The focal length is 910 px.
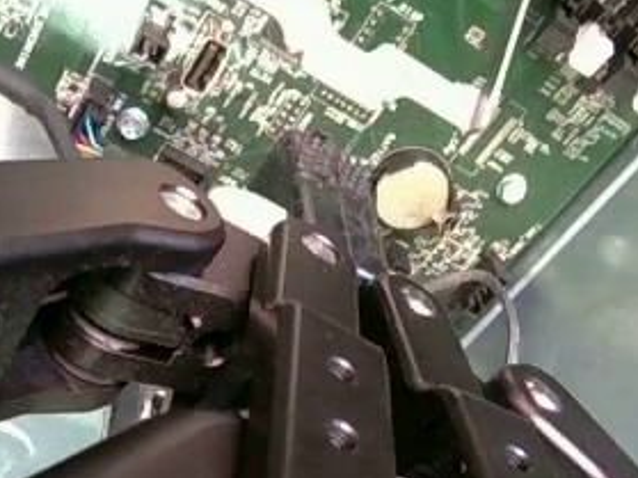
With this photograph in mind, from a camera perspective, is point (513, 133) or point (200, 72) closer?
point (200, 72)

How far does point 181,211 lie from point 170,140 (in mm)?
124

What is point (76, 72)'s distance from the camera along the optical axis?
0.227 meters

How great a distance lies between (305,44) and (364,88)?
1.9 cm

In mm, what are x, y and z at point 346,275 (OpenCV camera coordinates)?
(4, 5, 132)

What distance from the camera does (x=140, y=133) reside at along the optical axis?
234 mm

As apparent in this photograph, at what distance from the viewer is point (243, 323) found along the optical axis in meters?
0.124

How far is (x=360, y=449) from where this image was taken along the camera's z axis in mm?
88

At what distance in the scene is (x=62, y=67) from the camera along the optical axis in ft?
0.741

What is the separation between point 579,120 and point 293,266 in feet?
0.474

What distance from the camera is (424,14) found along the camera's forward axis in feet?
0.743

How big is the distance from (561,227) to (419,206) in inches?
1.63

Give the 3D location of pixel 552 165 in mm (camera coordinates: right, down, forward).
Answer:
(62, -19, 251)

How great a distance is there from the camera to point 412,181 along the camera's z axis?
243 mm

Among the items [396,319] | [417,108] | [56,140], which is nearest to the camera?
[396,319]

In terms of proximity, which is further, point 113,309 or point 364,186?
point 364,186

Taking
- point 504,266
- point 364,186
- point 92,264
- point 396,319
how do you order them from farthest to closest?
1. point 504,266
2. point 364,186
3. point 396,319
4. point 92,264

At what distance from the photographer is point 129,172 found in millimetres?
118

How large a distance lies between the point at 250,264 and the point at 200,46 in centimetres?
9.6

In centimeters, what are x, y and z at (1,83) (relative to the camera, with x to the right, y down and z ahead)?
(-7.5, -3.7, 21.4)

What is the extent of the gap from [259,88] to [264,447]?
0.160 meters

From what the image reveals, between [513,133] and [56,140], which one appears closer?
[56,140]

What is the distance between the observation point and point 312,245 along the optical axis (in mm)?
133
